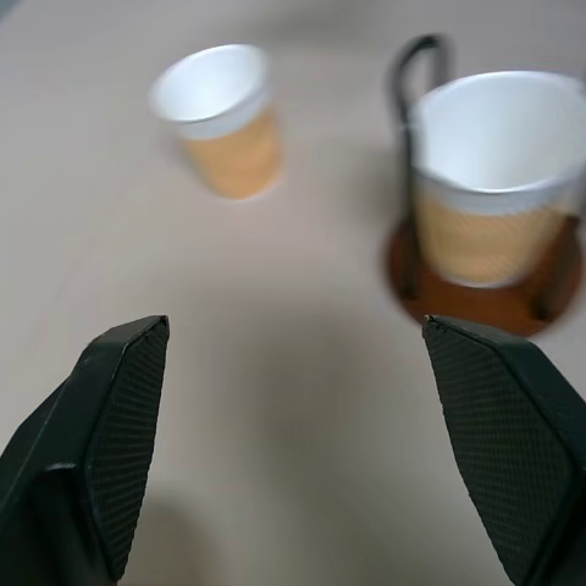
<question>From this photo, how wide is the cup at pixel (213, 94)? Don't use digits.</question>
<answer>three inches</answer>
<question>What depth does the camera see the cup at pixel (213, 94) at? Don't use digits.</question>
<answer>thirteen inches</answer>
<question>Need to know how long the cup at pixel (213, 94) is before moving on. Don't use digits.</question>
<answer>four inches</answer>
